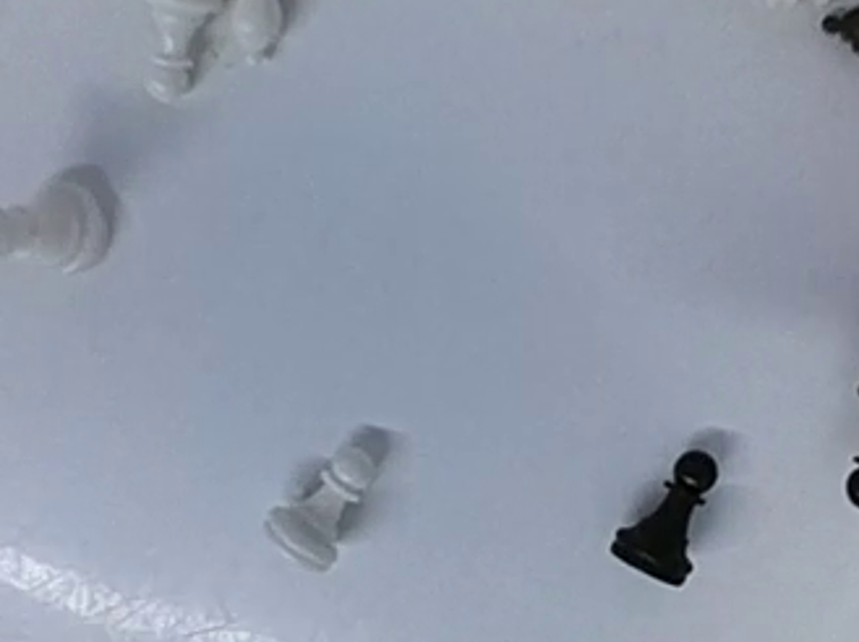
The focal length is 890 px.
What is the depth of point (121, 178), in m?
0.163
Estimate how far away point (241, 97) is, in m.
0.160
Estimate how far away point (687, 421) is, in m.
0.163
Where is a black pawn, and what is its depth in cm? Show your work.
Position in the image: (672, 520)
Edges: (643, 573), (703, 452)
Size in pixels = sqrt((703 - 643)^2 + (573 - 452)^2) = 135 px
Real size: about 2.5 cm
Distance = focal length * real size / size in pixels = 890 * 2.5 / 135 = 16.5 cm
